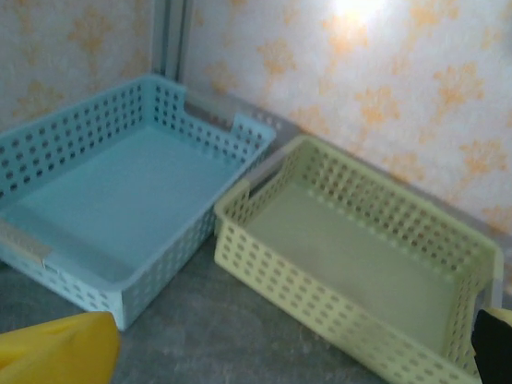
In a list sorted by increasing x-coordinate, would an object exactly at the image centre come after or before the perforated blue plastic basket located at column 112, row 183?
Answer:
After
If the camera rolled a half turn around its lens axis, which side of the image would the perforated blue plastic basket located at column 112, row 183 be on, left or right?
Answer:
Right
